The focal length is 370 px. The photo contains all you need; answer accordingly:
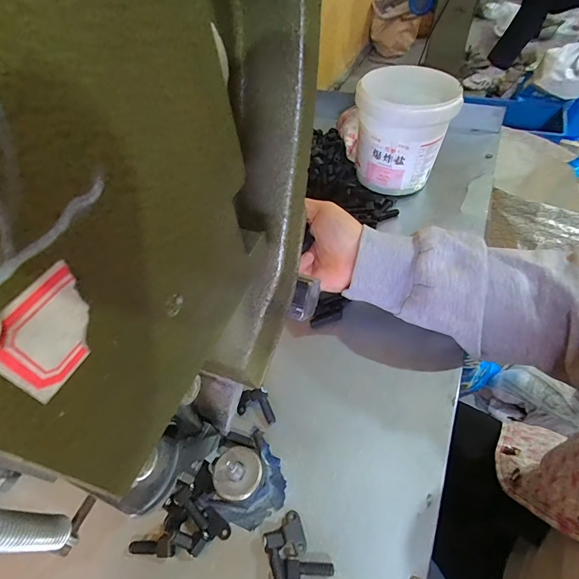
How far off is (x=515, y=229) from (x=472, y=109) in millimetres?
214

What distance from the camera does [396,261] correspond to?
13.26 inches

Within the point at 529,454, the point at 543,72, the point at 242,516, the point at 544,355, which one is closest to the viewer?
the point at 242,516

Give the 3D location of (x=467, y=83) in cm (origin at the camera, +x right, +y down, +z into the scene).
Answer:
(110.0, -127.7, 226.8)

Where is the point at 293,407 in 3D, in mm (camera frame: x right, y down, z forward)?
(4, 110, 341)

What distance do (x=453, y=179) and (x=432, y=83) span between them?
13.2cm

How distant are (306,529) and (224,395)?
0.496ft

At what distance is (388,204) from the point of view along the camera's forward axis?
492mm

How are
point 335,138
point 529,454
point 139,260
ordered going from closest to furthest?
point 139,260, point 529,454, point 335,138

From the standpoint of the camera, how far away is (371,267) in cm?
34.0

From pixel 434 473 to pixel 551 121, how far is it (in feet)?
7.633

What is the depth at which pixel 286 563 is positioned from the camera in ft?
0.872

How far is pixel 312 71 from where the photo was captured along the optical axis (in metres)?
0.140

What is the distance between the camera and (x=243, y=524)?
289 mm

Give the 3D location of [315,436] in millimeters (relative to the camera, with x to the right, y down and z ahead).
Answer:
(23, 131, 325)

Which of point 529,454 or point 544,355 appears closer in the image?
point 544,355

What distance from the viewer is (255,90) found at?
0.144m

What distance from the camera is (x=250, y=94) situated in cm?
14.5

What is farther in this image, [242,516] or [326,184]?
[326,184]

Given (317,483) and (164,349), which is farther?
(317,483)

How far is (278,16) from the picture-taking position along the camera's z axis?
0.425ft

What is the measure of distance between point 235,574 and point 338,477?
10.3cm

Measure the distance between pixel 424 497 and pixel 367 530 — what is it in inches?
2.06
